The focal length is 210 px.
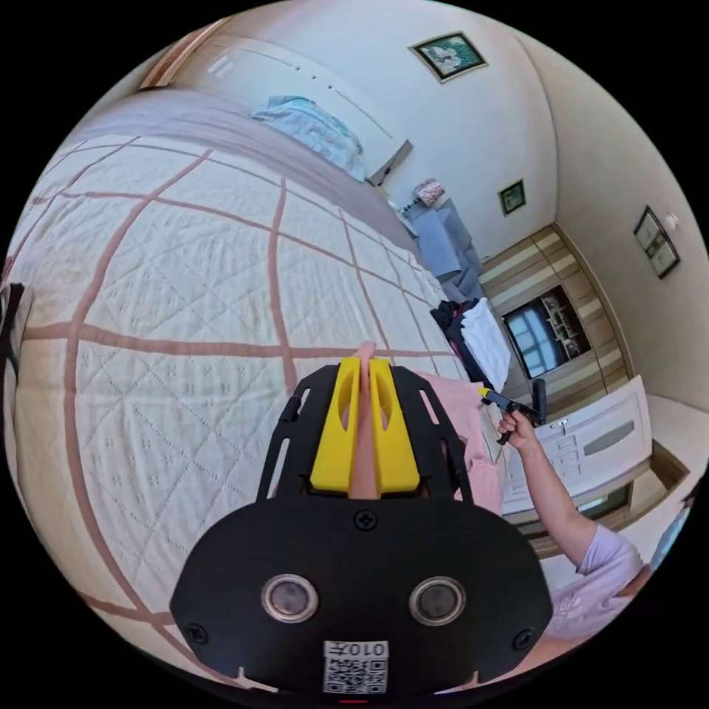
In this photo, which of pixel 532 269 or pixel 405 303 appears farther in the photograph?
pixel 532 269

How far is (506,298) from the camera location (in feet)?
10.185

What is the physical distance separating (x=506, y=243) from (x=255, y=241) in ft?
14.181

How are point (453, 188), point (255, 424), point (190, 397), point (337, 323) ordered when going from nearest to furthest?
point (190, 397)
point (255, 424)
point (337, 323)
point (453, 188)

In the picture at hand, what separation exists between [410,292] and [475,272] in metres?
3.142

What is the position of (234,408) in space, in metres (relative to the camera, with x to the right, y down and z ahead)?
(-0.095, 0.036, 0.142)

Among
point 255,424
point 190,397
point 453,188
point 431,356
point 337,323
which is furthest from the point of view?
point 453,188

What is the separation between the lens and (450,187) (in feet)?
5.619

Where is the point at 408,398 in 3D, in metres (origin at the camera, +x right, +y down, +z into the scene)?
(0.023, 0.017, 0.092)

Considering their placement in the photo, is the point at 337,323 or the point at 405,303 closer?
the point at 337,323

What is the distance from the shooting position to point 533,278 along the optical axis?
107.21 inches

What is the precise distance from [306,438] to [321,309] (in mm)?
216

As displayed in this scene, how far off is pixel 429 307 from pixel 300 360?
23.03 inches

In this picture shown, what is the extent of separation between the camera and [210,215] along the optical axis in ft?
0.604

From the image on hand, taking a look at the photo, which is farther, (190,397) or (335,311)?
(335,311)

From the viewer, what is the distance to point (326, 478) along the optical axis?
63mm

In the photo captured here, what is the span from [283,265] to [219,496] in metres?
0.263

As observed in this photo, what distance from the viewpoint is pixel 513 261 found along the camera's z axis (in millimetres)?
2937

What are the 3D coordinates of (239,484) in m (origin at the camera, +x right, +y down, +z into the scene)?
(-0.084, 0.089, 0.119)

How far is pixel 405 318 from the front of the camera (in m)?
0.466

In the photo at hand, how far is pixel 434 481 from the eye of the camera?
60 mm

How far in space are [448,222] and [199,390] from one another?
2.589 m

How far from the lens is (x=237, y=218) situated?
21.6 centimetres
